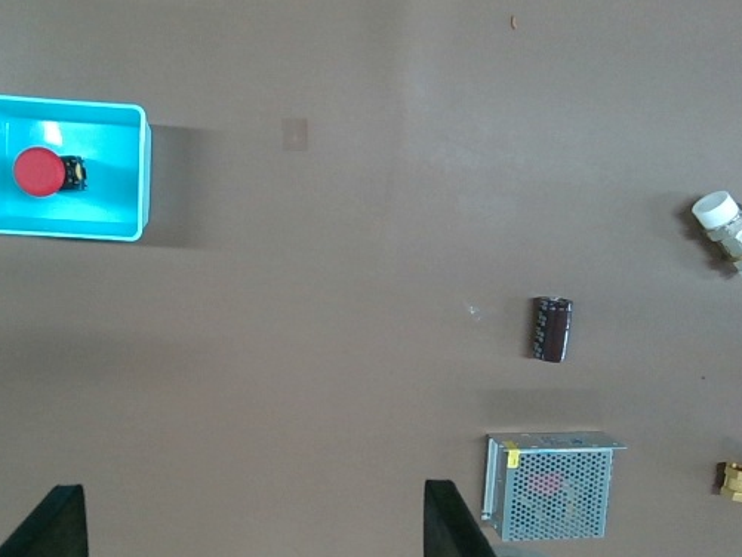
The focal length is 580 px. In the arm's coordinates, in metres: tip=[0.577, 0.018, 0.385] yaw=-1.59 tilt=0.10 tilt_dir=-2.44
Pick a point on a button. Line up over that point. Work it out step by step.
Button: pixel (36, 172)
Spot straight below the gripper: (258, 279)
Error right in the image ≈ -0.168 m
Error up in the image ≈ 0.103 m
Image right, in the arm's axes = (cos(yaw), sin(yaw)) = (cos(-1.59), sin(-1.59)) = (-0.019, -1.000)
Image up, in the arm's axes = (-sin(yaw), cos(yaw)) = (1.000, -0.019)
Move = error right × image right + error up × image up = -0.168 × (-0.019, -1.000) + 0.103 × (1.000, -0.019) = (0.106, 0.166) m
Goal = tip + move = (0.577, 0.018) + (0.106, 0.166) = (0.683, 0.184) m
Length of the move = √(0.106² + 0.166²) = 0.197 m
Lined up before the move (within 0.02 m)? 0.197 ≥ 0.02, so no
